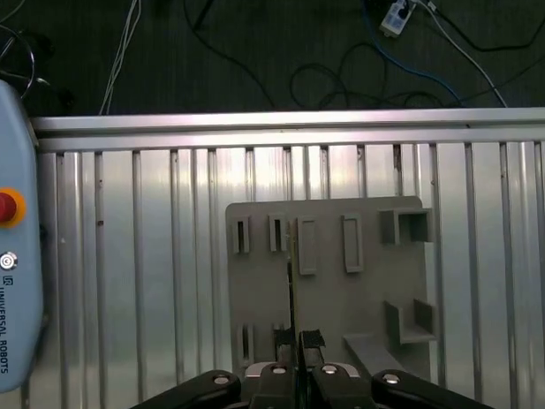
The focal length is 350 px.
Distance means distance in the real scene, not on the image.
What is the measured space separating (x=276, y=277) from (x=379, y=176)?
6.09 inches

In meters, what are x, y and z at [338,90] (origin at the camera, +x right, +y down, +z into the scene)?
(0.232, -0.398, 1.225)

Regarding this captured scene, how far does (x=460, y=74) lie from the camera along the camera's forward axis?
1242 millimetres

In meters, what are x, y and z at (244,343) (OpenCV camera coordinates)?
(-0.028, 0.137, 0.342)

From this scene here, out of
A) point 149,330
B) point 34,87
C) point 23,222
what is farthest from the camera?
point 34,87

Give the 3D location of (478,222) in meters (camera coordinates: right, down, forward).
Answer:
(0.224, 0.019, 0.375)

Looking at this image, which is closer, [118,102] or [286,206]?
[286,206]

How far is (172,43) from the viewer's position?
122.6 cm

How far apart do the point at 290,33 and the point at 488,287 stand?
1.117m

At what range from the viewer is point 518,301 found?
37.1cm

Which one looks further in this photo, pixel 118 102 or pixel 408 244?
pixel 118 102

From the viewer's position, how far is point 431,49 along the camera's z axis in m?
1.243

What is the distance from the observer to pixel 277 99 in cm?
121.8

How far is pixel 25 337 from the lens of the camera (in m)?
0.321

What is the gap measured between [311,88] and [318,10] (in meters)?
0.285

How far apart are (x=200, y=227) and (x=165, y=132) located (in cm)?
10.7

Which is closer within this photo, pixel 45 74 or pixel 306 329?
pixel 306 329

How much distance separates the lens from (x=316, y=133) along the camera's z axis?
14.82 inches

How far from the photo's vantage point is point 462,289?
0.371 m

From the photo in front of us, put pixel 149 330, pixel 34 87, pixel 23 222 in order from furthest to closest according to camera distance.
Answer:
pixel 34 87 > pixel 149 330 > pixel 23 222

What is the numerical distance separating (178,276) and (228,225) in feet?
0.251

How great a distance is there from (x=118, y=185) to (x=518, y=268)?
440 millimetres

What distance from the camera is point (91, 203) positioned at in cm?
36.8
